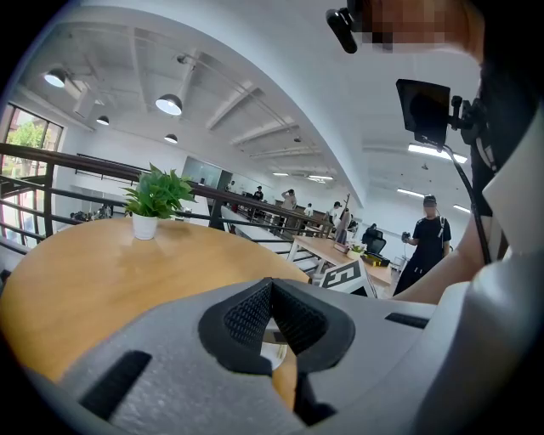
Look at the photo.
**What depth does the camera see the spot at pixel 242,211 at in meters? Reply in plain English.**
Roughly 5.78 m from the viewpoint.

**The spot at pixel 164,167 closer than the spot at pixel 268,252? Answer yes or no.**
No.

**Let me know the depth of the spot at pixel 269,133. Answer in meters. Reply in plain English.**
4.37 m or so.

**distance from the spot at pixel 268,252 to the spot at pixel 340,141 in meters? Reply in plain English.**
I get 2.50 m.

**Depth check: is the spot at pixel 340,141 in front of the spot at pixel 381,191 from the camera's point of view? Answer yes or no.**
Yes.

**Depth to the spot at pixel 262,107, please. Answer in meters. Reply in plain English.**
Roughly 3.08 m.

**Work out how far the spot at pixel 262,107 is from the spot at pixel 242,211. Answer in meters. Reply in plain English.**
I'd say 4.16 m.

